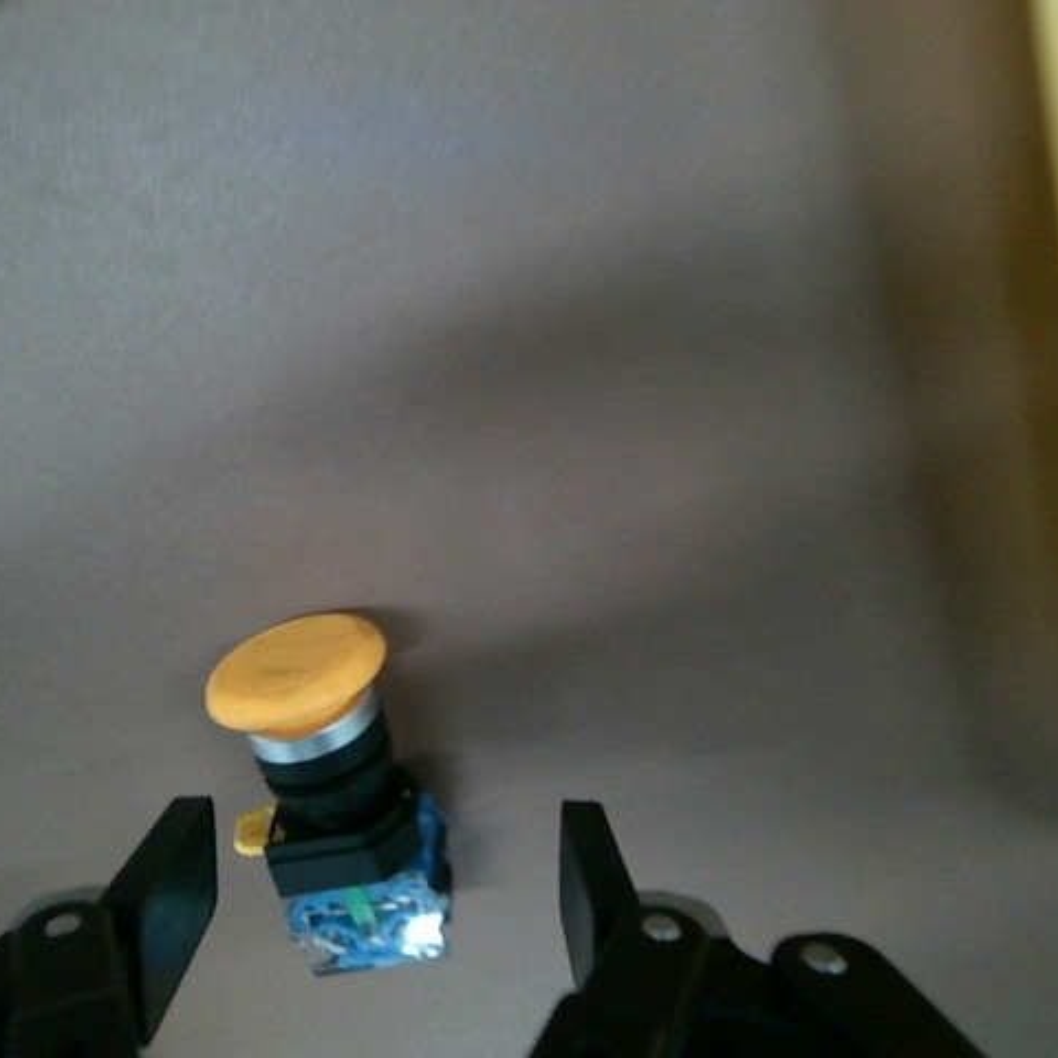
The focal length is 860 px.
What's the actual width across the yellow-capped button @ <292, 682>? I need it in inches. about 1.5 inches
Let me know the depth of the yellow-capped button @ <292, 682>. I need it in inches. about 6.9 inches
